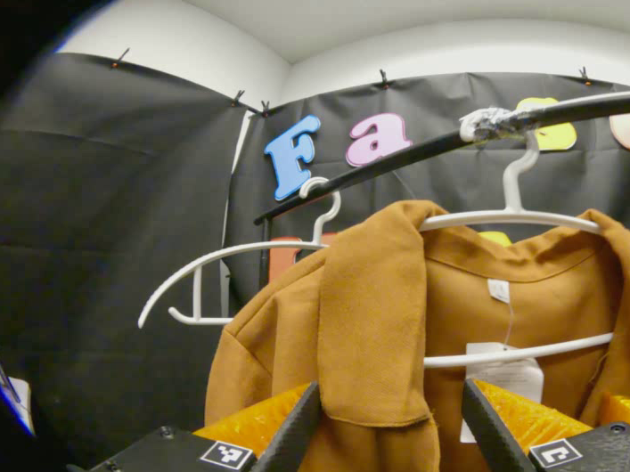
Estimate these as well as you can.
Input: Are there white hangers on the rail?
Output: Yes, there are.
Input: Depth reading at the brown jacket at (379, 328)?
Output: Approximately 12 centimetres
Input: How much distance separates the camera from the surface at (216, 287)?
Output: Approximately 93 centimetres
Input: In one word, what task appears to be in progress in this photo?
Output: Hanging
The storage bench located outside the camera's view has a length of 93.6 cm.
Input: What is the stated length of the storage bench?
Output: The stated length of the storage bench is 93.6 cm.
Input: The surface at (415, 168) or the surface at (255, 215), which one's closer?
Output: The surface at (415, 168)
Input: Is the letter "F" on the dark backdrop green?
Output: No, it is blue.
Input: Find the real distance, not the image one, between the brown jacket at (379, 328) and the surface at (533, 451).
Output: Approximately 9 centimetres
